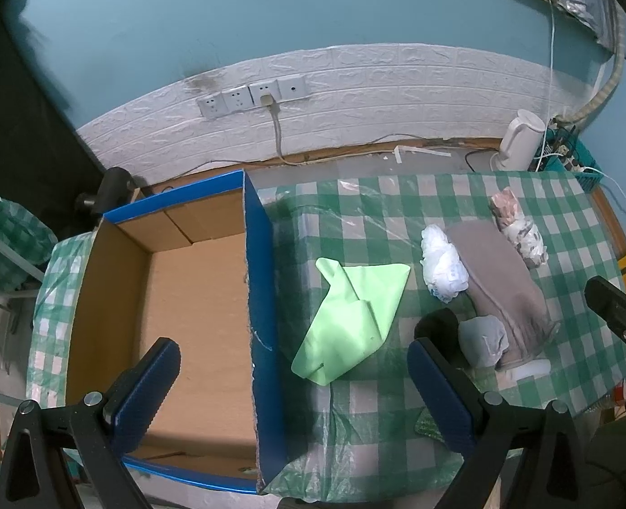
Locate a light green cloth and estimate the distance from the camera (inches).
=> (353, 312), 12 inches
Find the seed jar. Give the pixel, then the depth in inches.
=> I can't see the seed jar here.
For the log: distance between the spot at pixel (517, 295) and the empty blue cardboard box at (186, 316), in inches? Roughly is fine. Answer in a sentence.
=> Going straight from the spot at pixel (517, 295) to the empty blue cardboard box at (186, 316) covers 17 inches.
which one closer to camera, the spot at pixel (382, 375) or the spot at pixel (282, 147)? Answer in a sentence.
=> Looking at the spot at pixel (382, 375) and the spot at pixel (282, 147), the camera sits closer to the spot at pixel (382, 375).
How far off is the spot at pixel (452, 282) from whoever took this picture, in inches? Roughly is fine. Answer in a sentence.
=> The z-distance from the camera to the spot at pixel (452, 282) is 11 inches.
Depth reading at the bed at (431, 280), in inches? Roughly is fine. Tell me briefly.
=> I can't find the bed in this picture.
